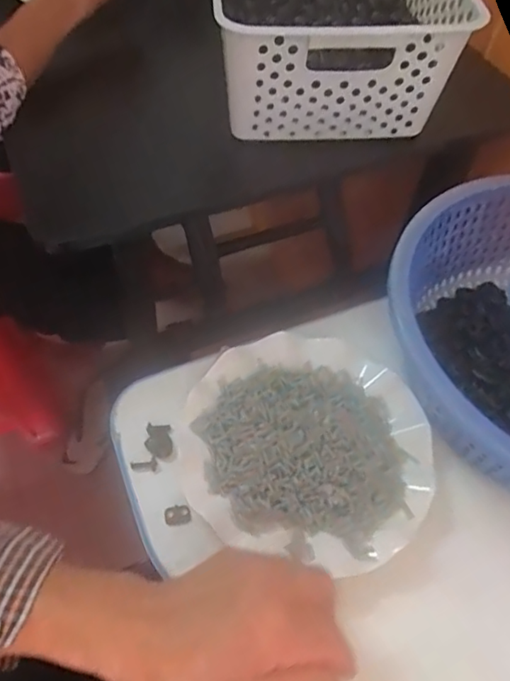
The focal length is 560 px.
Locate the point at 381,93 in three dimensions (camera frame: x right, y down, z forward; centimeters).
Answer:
(10.4, -20.5, 46.2)

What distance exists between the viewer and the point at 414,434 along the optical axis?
1.485 feet

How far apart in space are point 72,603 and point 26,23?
0.521 metres

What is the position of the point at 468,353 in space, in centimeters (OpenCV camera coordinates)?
(17.1, 0.9, 47.5)

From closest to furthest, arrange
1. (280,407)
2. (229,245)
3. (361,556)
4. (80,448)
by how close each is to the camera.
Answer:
(361,556), (280,407), (229,245), (80,448)

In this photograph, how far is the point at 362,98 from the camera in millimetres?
464

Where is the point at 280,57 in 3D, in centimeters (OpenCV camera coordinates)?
(1.9, -22.0, 42.4)

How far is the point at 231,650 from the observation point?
0.297m

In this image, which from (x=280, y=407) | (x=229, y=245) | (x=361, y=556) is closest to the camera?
(x=361, y=556)

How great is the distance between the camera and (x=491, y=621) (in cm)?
41.0

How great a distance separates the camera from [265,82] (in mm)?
445

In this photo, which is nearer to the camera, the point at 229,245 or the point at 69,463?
the point at 229,245

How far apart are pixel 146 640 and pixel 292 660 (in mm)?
76

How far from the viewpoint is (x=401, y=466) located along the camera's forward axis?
439 mm

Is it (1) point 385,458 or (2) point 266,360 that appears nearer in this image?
(1) point 385,458

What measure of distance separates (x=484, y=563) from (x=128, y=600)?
10.13 inches

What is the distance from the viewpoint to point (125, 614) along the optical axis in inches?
12.18

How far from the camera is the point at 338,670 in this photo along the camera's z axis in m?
0.328

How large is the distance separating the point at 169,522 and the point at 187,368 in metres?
0.123

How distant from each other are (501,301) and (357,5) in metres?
0.310

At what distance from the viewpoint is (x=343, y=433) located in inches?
16.64

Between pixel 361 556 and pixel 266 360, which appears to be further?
pixel 266 360

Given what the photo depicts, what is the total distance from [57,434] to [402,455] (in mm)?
792
